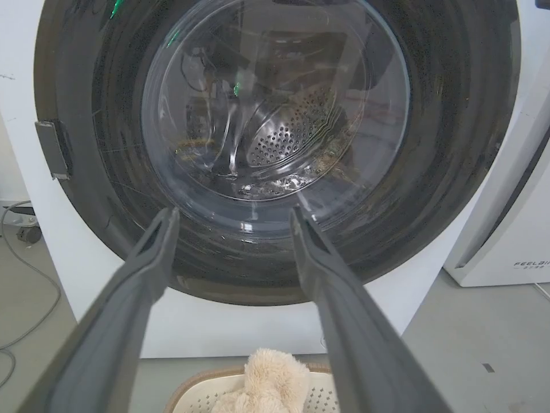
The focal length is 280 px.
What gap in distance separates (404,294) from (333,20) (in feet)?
1.447

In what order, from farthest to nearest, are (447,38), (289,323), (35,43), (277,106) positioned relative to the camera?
(289,323)
(277,106)
(447,38)
(35,43)

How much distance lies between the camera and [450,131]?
0.325m

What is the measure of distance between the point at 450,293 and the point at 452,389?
28.8cm

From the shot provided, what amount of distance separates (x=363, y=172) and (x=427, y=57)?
149 millimetres

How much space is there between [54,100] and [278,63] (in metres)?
0.237

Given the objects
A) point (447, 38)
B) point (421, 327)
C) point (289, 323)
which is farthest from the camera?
point (421, 327)

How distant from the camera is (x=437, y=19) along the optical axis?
0.267 metres

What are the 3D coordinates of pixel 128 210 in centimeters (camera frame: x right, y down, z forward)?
(-17.6, 0.5, 31.4)

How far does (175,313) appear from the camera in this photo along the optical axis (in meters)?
0.451

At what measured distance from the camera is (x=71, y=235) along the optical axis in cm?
34.3

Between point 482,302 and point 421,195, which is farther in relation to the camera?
point 482,302

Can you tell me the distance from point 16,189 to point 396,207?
3.552ft

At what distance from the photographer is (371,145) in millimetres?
378

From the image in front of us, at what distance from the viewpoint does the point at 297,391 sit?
390mm

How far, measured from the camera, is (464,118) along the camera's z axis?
1.029 ft

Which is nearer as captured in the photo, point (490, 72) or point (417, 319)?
point (490, 72)

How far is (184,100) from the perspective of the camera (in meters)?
0.311

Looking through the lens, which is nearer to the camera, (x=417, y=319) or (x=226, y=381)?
(x=226, y=381)

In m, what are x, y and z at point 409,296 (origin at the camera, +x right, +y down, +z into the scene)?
(0.230, 0.156, 0.515)

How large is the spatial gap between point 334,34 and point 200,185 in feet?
0.787

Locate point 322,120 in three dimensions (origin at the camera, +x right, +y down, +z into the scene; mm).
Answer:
(60, -111, 369)

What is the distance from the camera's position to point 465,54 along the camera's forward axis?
0.279 meters
